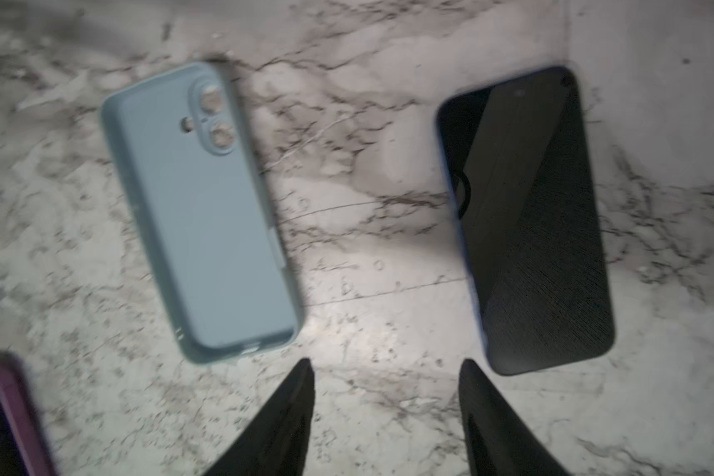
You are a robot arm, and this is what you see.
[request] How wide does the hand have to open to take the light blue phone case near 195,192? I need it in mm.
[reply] 78 mm.
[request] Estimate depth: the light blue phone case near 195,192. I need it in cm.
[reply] 16.1 cm.
